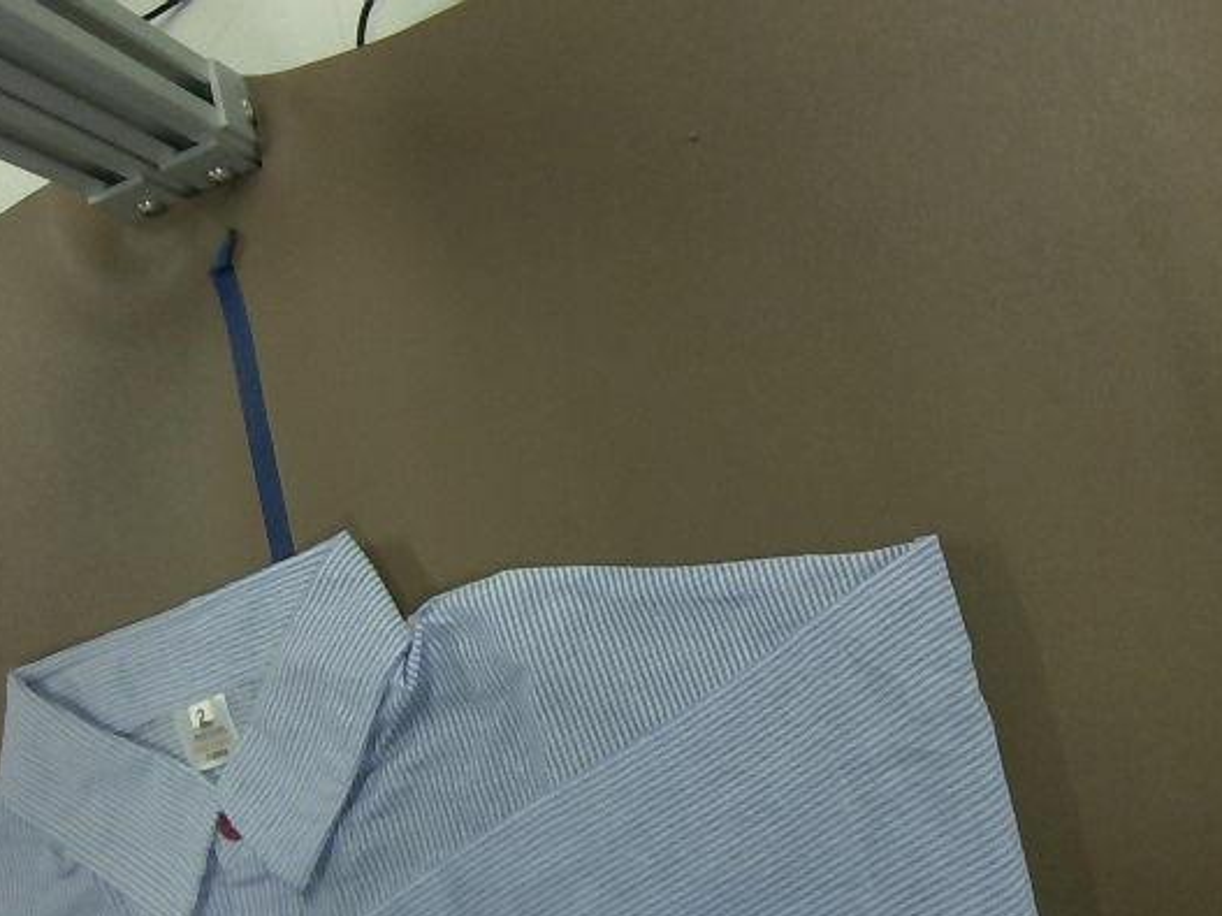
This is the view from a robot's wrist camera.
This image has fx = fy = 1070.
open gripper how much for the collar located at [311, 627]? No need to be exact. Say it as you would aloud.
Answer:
four inches
